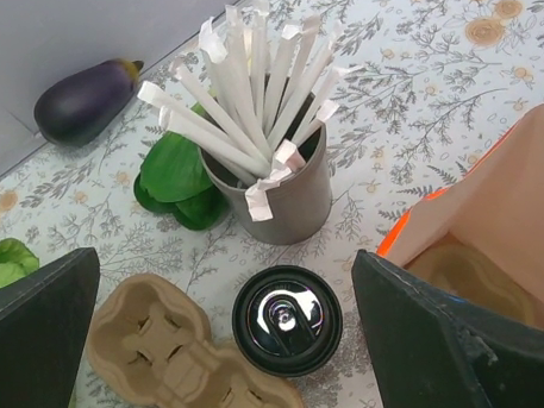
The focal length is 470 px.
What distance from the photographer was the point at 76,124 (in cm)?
53.4

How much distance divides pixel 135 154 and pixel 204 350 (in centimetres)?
26.9

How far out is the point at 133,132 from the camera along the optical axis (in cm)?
57.7

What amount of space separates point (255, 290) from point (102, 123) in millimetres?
314

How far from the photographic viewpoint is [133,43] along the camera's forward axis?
58.4 centimetres

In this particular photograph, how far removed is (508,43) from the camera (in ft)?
1.775

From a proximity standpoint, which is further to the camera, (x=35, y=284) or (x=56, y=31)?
(x=56, y=31)

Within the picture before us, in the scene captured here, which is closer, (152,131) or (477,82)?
(477,82)

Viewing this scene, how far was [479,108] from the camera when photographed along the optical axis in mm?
519

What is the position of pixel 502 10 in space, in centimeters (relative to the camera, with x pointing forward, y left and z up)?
(55.7, -26.4, 22.3)

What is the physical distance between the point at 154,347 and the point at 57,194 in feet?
0.795

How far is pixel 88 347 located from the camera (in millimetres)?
419

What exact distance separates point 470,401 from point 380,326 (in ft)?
0.152

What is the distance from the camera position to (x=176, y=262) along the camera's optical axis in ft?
1.667

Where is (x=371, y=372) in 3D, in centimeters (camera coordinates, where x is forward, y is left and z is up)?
(44.2, -9.2, -15.7)

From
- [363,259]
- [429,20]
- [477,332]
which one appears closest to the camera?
[477,332]

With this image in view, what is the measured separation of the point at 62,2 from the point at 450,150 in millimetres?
446

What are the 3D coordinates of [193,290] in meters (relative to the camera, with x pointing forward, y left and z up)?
(0.494, 0.084, -0.093)

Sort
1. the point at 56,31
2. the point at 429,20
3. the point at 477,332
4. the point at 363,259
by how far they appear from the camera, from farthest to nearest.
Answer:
1. the point at 429,20
2. the point at 56,31
3. the point at 363,259
4. the point at 477,332

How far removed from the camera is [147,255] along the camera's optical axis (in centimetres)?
51.6

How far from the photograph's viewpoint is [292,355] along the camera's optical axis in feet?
1.174

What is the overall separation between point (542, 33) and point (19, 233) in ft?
2.130

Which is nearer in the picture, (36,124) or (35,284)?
(35,284)
